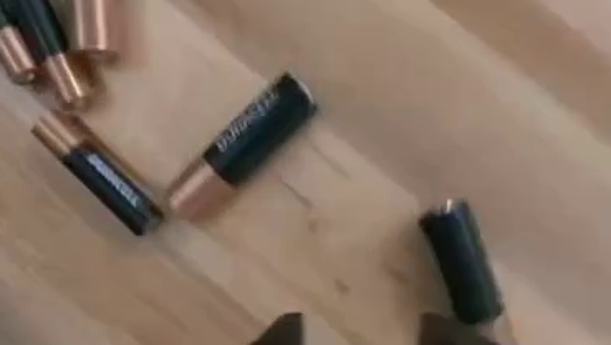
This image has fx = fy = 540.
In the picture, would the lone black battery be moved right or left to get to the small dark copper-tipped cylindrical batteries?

Left.

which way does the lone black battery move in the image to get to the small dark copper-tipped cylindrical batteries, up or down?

Up.

